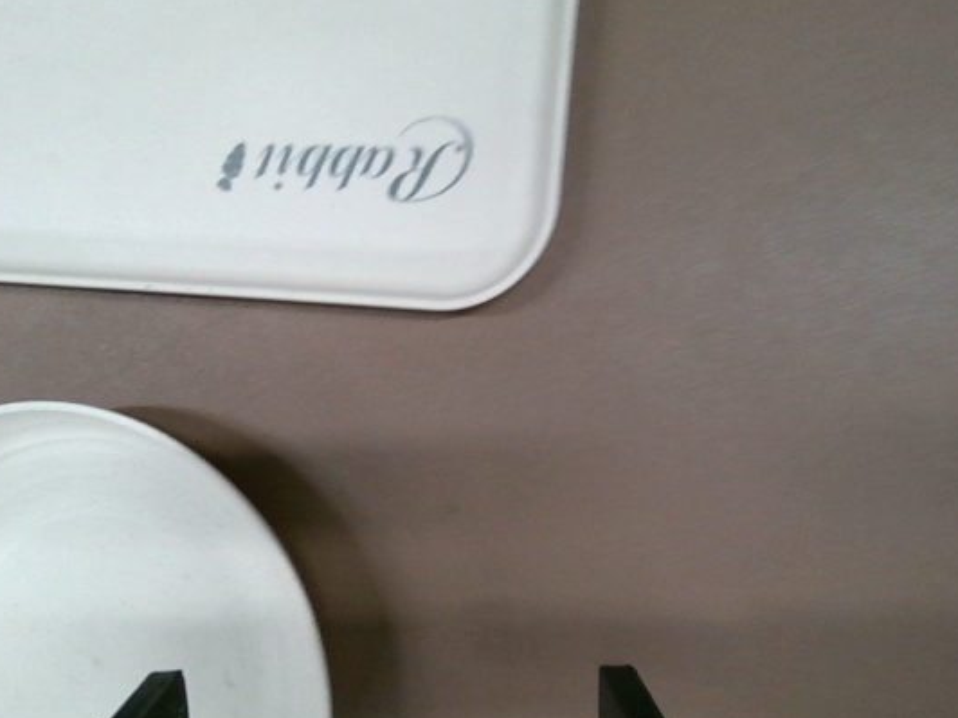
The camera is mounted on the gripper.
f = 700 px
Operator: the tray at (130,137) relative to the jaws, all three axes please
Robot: To touch the tray at (130,137), the robot must shift its gripper 9.6 centimeters to the left, 15.1 centimeters up and 9.7 centimeters forward.
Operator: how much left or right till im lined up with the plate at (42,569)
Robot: The lateral offset of the plate at (42,569) from the gripper fingertips is 13.6 centimeters to the left.
